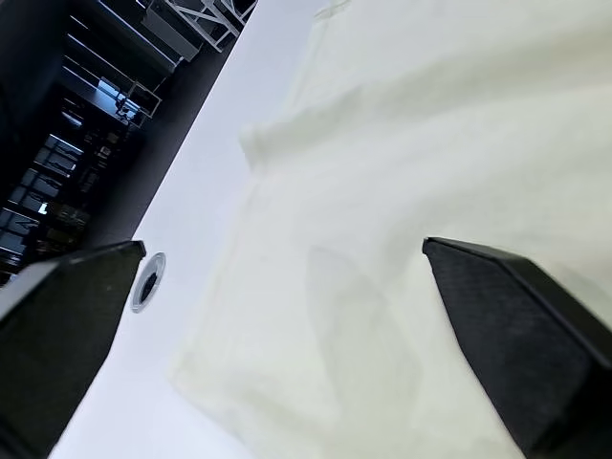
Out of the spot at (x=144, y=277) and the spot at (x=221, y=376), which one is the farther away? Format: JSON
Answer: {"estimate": "spot at (x=144, y=277)"}
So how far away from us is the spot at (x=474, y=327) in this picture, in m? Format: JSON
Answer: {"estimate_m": 0.073}
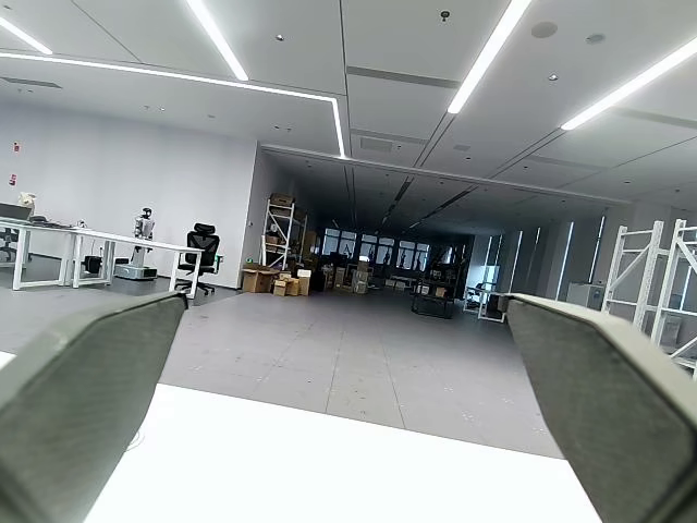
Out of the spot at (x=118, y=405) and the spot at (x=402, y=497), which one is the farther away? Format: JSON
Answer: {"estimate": "spot at (x=402, y=497)"}
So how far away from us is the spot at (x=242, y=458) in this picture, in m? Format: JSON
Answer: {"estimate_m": 0.348}
